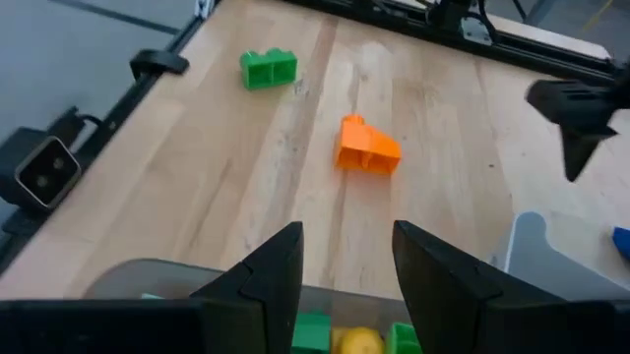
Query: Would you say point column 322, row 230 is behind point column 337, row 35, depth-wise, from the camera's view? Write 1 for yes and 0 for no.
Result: 0
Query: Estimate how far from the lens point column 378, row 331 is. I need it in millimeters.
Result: 189 millimeters
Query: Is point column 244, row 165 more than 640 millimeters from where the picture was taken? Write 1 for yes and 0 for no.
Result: 0
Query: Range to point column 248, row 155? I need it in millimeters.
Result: 324 millimeters
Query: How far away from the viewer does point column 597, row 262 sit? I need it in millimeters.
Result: 327 millimeters
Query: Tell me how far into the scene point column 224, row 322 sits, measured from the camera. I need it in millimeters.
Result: 41 millimeters
